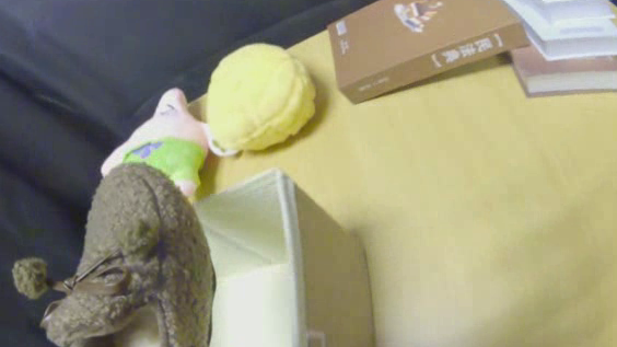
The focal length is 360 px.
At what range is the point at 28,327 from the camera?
18.08 inches

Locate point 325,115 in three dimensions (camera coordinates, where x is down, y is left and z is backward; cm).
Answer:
(-9.1, -2.7, -49.6)

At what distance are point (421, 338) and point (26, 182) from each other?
82.3 cm

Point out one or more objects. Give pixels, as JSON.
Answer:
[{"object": "open white box", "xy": [290, 291]}, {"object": "fuzzy brown shoe", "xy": [137, 268]}]

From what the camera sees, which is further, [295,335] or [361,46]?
[361,46]

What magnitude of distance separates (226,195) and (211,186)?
280 mm

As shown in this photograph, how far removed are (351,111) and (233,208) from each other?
261mm

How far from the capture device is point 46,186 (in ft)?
2.210

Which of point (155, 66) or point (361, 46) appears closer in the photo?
point (361, 46)

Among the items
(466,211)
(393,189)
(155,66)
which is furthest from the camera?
(155,66)

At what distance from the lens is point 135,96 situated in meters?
0.873

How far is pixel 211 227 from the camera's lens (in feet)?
1.005

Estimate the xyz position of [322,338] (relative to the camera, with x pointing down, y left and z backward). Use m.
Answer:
(0.108, -0.014, -0.191)

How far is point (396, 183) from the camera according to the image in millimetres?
395

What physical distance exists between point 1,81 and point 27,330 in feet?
2.415

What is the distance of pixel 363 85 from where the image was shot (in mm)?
452

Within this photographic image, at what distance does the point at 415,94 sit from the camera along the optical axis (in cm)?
43.9

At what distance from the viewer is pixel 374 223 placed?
383 millimetres
